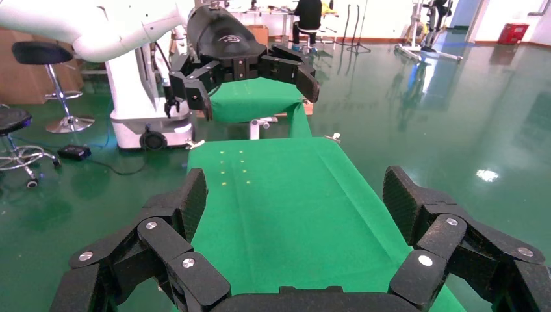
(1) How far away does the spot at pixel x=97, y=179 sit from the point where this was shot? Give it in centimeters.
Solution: 180.6 cm.
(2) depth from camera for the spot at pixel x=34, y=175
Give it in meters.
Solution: 1.838 m.
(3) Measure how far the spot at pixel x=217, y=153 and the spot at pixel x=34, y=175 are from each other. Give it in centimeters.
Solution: 161.5 cm.
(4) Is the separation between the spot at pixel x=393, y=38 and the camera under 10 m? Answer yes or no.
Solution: Yes.
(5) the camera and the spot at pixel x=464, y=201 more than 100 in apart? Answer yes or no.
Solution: No.
